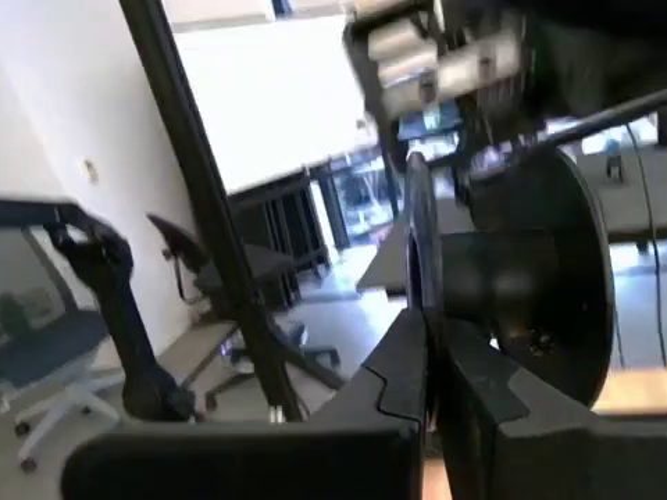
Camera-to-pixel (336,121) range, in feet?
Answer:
roughly 9.7 ft
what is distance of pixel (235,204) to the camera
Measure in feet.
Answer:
roughly 8.9 ft
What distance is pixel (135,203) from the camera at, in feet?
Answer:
roughly 9.2 ft
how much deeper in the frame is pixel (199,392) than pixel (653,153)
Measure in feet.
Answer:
roughly 4.6 ft
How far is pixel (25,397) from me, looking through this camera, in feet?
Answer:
roughly 7.6 ft
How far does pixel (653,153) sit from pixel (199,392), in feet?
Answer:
roughly 7.5 ft
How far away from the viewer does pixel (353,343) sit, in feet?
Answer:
roughly 8.2 ft
